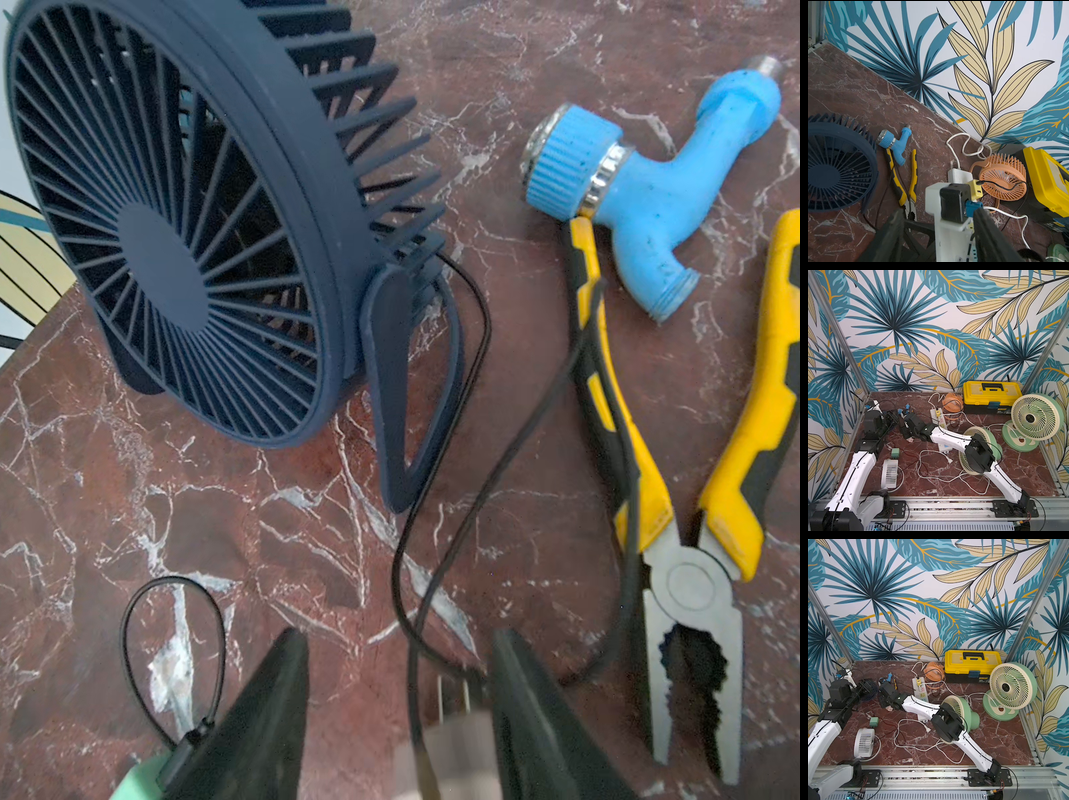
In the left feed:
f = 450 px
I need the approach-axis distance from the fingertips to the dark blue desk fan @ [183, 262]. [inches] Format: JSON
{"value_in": 2.6}

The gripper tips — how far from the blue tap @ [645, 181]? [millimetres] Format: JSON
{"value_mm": 174}

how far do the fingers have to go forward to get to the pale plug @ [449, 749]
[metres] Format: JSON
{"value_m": 0.021}

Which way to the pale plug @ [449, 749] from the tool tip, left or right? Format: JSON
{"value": "right"}

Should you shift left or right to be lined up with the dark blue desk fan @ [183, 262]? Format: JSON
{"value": "left"}

